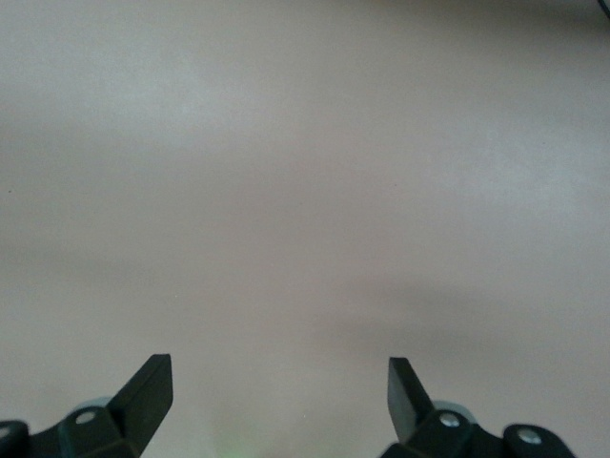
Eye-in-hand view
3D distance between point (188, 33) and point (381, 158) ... 355mm
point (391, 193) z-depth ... 596mm
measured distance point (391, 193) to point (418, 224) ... 70mm
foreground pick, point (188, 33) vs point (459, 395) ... Point (188, 33)
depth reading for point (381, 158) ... 588mm
